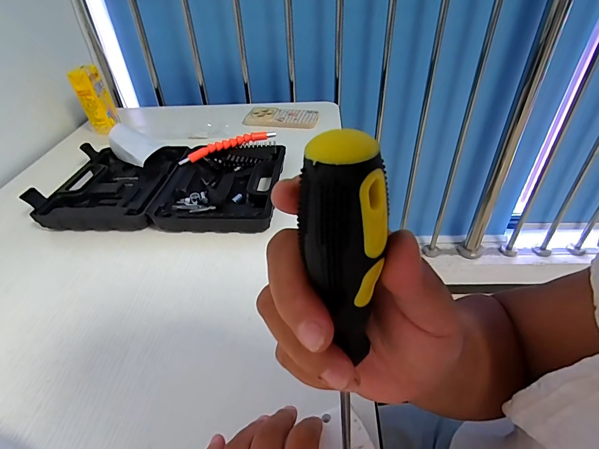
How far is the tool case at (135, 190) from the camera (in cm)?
54.3
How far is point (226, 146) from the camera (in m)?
0.58
